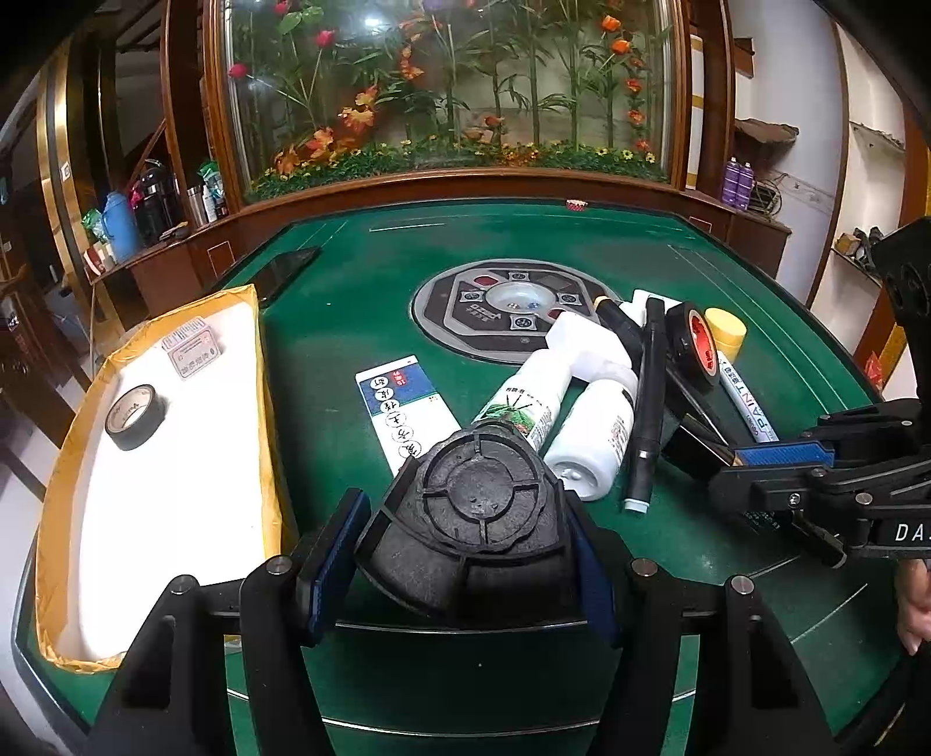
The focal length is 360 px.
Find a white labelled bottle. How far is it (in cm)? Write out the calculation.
Location: (528, 400)
Edge pixels: (505, 381), (559, 407)
Size in pixels = sqrt((559 - 505)^2 + (407 - 381)^2) = 60 px
True size: about 3.0 cm
Depth = focal length * true size / size in pixels = 360 * 3.0 / 60 = 18.0 cm
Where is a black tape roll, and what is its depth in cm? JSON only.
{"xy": [693, 348], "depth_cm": 18.4}
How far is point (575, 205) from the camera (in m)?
0.554
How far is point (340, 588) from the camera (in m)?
0.083
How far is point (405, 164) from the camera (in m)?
1.106
